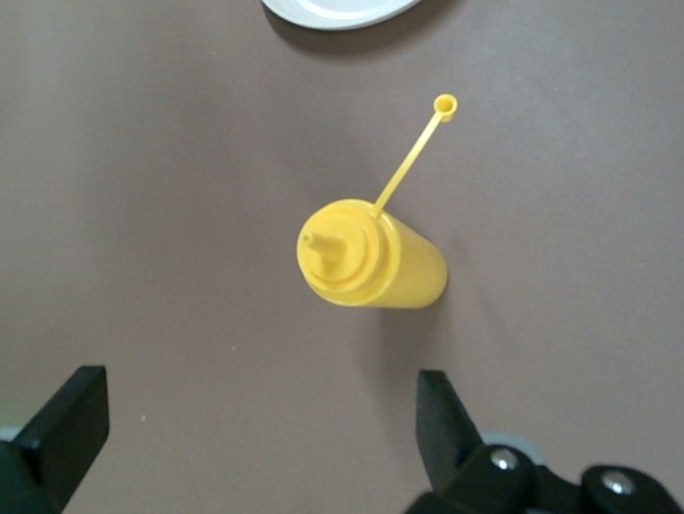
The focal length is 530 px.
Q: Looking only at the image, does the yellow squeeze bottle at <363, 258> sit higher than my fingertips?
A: Yes.
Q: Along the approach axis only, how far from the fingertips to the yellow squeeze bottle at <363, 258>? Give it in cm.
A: 5.5 centimetres forward.
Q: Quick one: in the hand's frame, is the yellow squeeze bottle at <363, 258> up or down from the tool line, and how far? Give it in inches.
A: Move the gripper 1.0 inches up.
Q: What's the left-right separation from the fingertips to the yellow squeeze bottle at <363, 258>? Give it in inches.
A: Close to 1.4 inches right.
